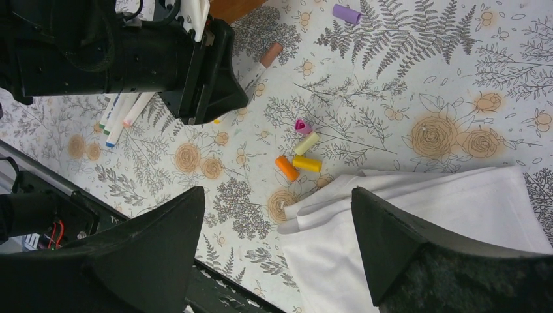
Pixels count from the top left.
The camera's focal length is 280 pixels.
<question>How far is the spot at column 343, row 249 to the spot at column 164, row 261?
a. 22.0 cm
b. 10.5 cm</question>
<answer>a.</answer>
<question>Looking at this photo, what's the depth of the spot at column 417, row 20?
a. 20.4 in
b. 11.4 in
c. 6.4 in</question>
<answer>b.</answer>
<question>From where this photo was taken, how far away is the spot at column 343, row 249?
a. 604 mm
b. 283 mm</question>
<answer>b.</answer>
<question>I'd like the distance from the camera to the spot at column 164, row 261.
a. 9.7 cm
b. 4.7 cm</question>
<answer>a.</answer>
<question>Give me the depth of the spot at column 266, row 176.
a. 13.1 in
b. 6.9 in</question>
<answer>a.</answer>
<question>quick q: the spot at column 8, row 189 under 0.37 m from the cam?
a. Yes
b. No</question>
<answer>b.</answer>
